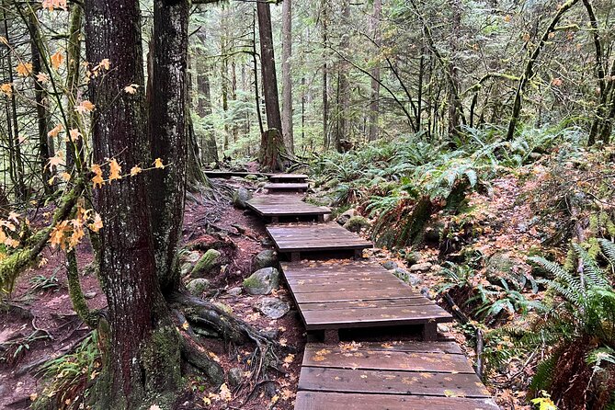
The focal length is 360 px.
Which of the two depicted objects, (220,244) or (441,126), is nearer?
(220,244)

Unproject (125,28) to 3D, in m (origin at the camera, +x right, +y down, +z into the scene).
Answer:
(-1.35, -1.31, 2.70)

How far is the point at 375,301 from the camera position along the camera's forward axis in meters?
3.88

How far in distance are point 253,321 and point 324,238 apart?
6.27ft

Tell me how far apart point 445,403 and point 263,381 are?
1.59 metres

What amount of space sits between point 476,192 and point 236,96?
72.5ft

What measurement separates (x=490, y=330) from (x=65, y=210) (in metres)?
4.04

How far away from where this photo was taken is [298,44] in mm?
15852

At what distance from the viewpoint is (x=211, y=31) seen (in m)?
20.1

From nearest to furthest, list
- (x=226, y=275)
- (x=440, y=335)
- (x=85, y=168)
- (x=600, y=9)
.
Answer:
(x=85, y=168) < (x=440, y=335) < (x=226, y=275) < (x=600, y=9)

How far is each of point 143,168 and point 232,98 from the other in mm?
25522

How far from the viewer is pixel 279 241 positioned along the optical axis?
561 centimetres

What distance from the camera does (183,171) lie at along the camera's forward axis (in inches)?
153

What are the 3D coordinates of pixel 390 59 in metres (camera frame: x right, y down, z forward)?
(2.53, -4.46, 11.11)

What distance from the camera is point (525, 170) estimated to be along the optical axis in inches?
235

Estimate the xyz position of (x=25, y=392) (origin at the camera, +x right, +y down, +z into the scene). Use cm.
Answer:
(-280, 186, 360)

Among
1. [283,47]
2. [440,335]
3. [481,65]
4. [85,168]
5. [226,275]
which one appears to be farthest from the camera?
[283,47]

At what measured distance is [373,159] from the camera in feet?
37.0

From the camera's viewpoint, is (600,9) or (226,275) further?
(600,9)

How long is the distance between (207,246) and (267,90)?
28.4 ft

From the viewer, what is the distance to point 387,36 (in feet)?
32.6

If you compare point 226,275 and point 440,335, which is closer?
point 440,335

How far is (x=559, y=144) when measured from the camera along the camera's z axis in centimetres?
660
